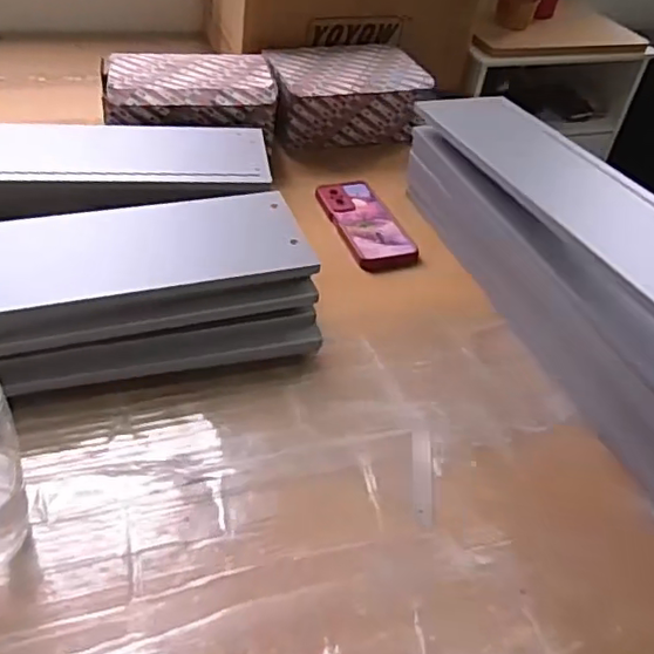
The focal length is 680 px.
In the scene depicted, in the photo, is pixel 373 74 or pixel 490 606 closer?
pixel 490 606

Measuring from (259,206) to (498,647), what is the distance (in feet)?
1.45

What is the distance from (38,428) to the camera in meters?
0.61

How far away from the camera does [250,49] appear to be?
1.03 m

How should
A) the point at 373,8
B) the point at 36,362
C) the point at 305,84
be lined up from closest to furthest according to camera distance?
the point at 36,362, the point at 305,84, the point at 373,8

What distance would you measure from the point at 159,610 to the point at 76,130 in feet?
1.99

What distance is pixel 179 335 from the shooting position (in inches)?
25.95

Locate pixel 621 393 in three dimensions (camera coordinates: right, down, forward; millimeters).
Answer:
(261, 52, 648)

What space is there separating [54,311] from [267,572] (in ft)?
0.91

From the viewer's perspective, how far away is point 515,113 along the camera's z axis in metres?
0.86

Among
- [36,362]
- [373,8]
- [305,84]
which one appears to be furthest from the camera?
[373,8]

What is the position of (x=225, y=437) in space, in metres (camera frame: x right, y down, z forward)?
(-0.092, 0.093, 0.627)

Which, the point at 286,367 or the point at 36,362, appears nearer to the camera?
the point at 36,362

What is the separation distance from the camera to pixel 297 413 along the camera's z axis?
0.65m

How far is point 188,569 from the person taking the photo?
0.54 metres

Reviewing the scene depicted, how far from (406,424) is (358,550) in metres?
0.13

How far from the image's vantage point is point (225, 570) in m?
0.55

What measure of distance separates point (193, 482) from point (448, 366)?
28.1 cm

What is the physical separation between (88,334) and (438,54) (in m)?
0.86

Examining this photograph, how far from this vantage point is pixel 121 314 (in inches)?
24.67

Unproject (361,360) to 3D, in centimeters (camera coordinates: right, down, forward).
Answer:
(3.3, 2.8, 70.8)

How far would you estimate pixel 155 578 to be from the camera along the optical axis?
0.54 metres
